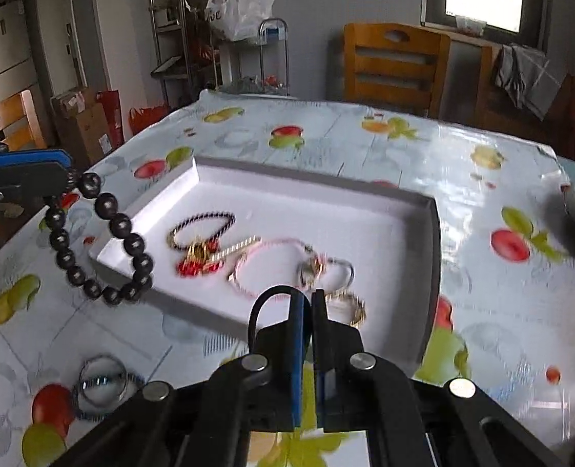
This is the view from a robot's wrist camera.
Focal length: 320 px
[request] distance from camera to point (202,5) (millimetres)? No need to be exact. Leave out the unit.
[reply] 2091
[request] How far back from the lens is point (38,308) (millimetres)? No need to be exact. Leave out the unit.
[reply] 253
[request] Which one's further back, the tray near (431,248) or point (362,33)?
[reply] point (362,33)
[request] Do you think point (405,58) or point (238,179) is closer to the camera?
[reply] point (238,179)
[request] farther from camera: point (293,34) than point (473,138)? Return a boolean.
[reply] true
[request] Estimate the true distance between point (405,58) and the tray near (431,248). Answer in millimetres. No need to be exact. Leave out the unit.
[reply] 1129
